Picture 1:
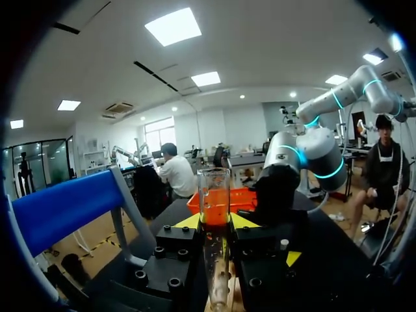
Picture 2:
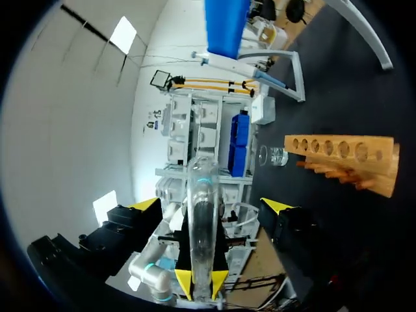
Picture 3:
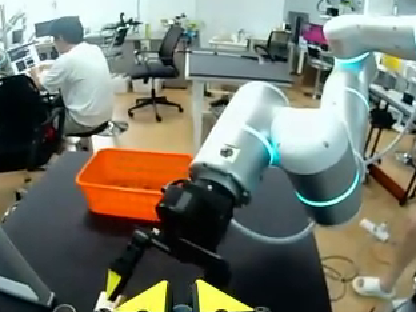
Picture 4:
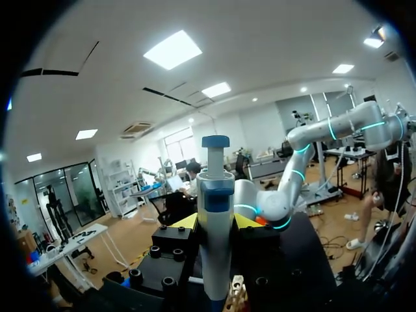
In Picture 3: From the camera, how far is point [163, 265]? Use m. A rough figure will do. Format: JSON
{"estimate_m": 0.5}
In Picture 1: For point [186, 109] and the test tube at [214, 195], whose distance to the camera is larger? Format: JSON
{"estimate": "point [186, 109]"}
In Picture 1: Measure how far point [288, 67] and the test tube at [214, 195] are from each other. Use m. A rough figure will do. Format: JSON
{"estimate_m": 3.4}
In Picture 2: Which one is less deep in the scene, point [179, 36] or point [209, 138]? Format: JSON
{"estimate": "point [209, 138]"}
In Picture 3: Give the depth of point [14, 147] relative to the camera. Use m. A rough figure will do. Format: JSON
{"estimate_m": 1.2}
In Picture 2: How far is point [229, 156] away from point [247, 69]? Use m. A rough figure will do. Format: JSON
{"estimate_m": 2.1}
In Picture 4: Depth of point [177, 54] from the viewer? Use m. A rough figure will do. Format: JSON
{"estimate_m": 1.3}
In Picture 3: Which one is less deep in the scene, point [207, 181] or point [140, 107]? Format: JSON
{"estimate": "point [207, 181]"}
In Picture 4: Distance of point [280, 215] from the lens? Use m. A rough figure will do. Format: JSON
{"estimate_m": 0.4}
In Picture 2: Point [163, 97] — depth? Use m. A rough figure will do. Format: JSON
{"estimate_m": 2.3}
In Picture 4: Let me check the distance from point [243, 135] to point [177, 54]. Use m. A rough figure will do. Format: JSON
{"estimate_m": 4.2}
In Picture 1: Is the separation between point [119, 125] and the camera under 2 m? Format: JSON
{"estimate": false}
